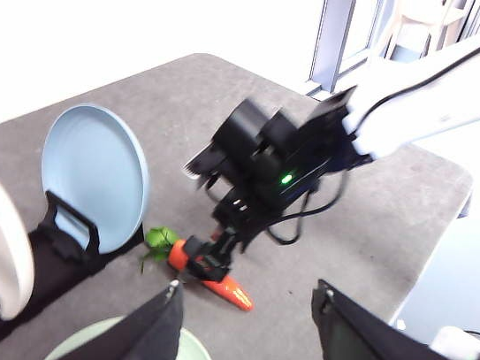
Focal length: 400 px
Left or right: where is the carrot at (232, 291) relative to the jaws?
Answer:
left
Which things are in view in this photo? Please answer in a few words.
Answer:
Carrot, plates, black rack, robot arm, table, chair
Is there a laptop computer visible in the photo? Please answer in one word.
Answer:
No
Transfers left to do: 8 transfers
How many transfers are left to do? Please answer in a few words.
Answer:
8 transfers
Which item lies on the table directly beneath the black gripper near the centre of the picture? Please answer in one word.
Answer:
Carrot
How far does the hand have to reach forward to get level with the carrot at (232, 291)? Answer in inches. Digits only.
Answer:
13.8
